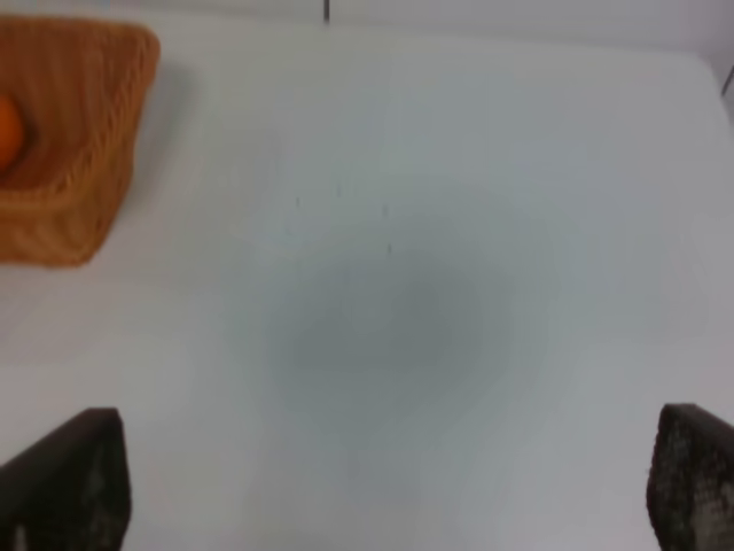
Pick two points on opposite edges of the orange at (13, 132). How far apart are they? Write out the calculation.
True size ≈ 5.1 cm
Opposite edges: (13, 98), (13, 163)
Size in the image = 163 - 98 = 65 px
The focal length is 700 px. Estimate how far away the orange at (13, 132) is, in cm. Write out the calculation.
Distance = focal length × true size / size in the image = 700 × 5.1 / 65 = 54.9 cm
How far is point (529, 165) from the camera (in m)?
0.56
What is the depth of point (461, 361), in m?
0.45
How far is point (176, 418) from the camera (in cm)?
41.5
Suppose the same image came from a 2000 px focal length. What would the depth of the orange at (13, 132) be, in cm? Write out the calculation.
Distance = focal length × true size / size in the image = 2000 × 5.1 / 65 = 156.9 cm
